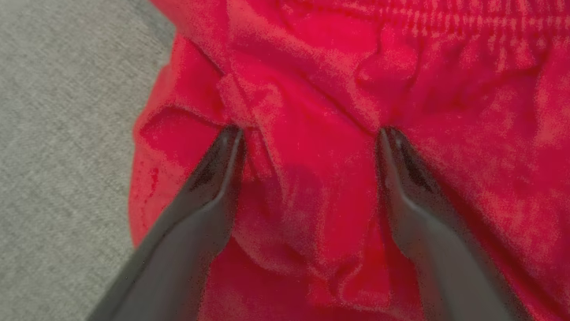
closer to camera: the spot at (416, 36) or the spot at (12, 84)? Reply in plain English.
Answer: The spot at (416, 36) is closer to the camera.
